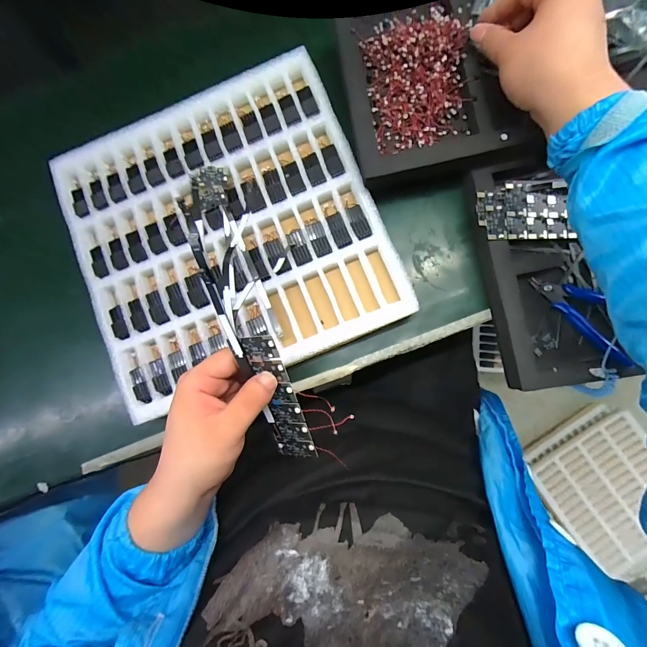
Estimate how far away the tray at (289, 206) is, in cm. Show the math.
Endpoints: (90, 296), (363, 180)
Actual span ≈ 34.9 cm
Span in the image = √((363 − 90)² + (296 − 180)²) = 297 px
Focal length ≈ 320 px
Depth = focal length × actual span / span in the image = 320 × 34.9 / 297 = 37.6 cm
